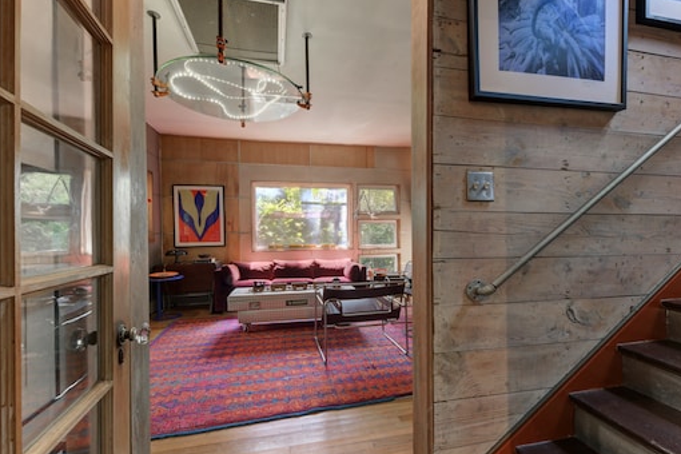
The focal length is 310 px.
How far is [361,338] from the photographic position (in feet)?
11.4

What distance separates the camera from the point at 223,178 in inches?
214

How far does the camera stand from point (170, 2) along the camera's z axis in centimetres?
225

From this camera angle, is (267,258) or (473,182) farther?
(267,258)

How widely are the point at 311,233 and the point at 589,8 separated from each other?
483 centimetres

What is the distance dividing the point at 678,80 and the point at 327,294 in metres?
2.46

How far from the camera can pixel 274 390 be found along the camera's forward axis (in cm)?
237

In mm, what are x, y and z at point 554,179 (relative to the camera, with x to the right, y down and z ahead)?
(897, -195, 1291)

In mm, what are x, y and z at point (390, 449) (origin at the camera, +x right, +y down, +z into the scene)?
(291, 1287, 1738)

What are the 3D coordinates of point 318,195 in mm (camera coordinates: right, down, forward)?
(-403, -571, 5806)

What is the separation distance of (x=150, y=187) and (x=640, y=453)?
18.3 ft

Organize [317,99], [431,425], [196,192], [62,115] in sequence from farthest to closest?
1. [196,192]
2. [317,99]
3. [431,425]
4. [62,115]

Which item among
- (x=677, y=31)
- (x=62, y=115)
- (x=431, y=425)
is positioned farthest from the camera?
(x=677, y=31)

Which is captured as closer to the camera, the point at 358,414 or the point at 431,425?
the point at 431,425

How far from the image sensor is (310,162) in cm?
574

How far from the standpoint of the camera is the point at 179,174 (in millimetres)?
5268

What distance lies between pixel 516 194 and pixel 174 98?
269 cm

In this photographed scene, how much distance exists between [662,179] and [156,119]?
536 centimetres

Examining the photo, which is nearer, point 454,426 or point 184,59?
point 454,426

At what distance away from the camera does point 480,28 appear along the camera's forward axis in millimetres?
1226

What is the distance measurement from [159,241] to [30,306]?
16.3ft

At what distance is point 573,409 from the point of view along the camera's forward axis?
126 centimetres

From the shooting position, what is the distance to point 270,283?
4.49 m
